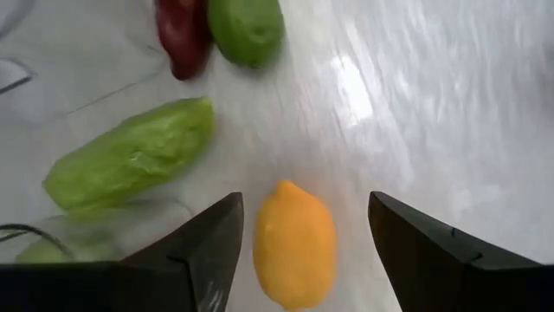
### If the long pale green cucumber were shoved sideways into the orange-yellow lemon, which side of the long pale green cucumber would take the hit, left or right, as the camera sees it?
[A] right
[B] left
A

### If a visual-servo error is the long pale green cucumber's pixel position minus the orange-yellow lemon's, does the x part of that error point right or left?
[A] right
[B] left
B

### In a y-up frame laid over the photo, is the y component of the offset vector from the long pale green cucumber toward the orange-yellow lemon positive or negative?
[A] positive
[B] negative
B

